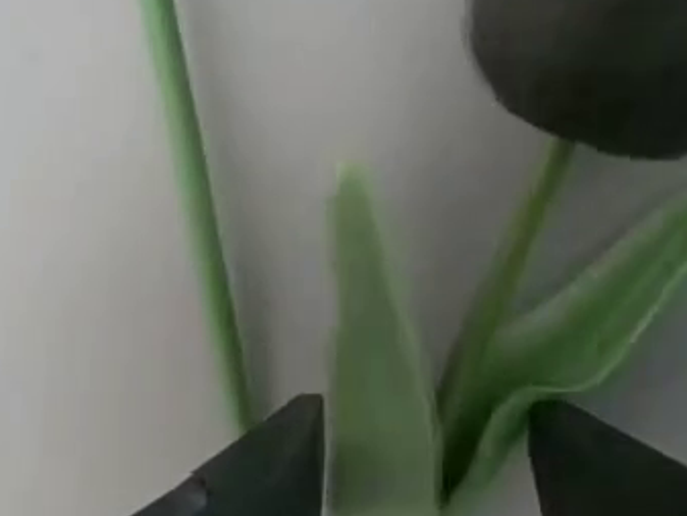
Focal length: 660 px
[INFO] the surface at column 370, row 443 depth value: 111 mm
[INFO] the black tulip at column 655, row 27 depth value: 81 mm
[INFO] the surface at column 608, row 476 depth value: 76 mm
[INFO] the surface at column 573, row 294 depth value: 98 mm
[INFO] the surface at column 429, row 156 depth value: 100 mm
